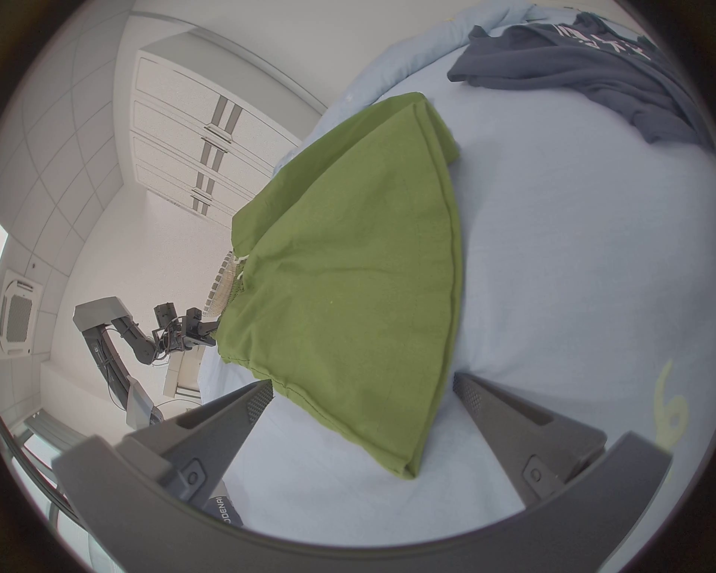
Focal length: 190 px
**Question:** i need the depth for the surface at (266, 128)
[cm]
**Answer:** 95.1 centimeters.

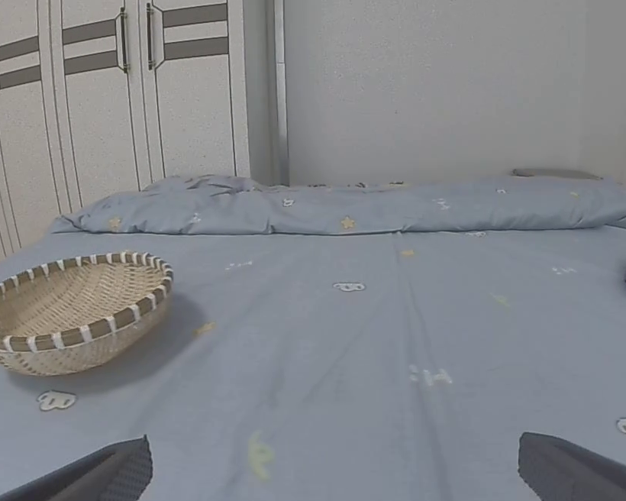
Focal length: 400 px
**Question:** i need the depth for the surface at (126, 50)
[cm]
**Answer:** 129.8 centimeters.

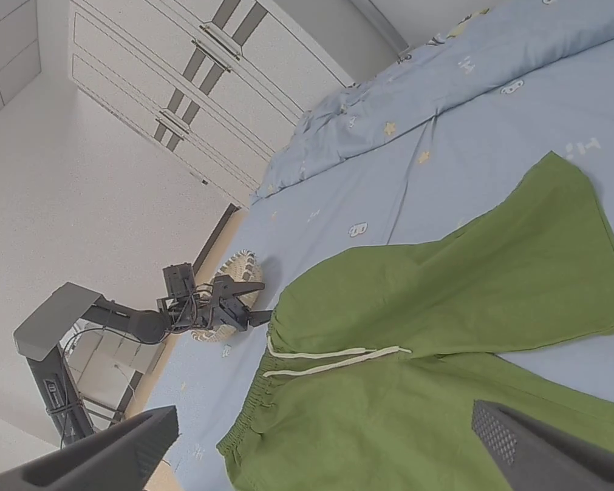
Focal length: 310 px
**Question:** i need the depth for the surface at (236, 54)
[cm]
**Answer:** 133.4 centimeters.

